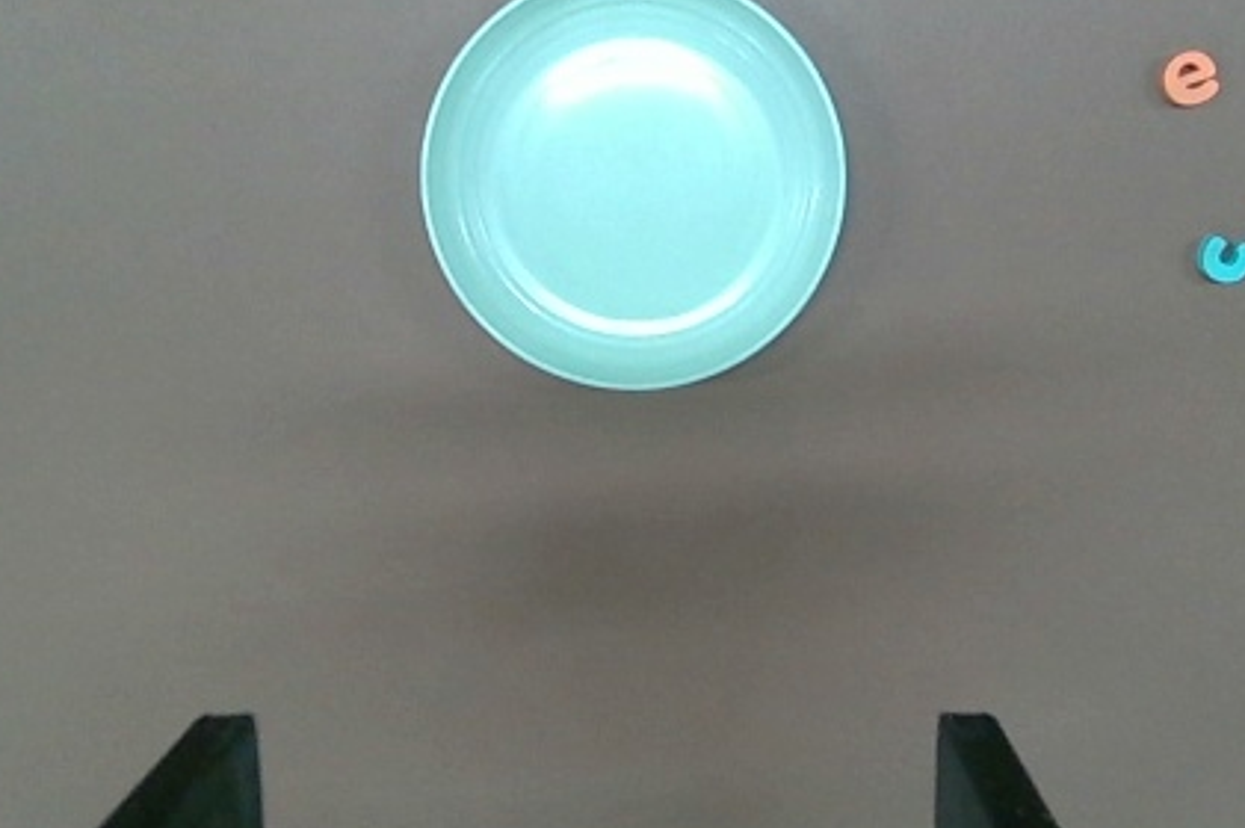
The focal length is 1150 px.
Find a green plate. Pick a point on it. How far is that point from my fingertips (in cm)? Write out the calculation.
Where the fingertips would meet: at (602, 739), depth ~ 16.4 cm
Green plate: at (637, 137), depth ~ 54.8 cm
Forward = object depth - fingertip depth = 54.8 - 16.4 = 38.4 cm
Right of the fingertips ~ -0.8 cm
Down from the fingertips ~ -14.2 cm
Straight-line distance = sqrt(forward**2 + right**2 + down**2) = sqrt(38.4**2 + (-0.8)**2 + (-14.2)**2) = 40.9 cm
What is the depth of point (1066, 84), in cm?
54.9
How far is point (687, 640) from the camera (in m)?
0.592
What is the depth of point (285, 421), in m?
0.578
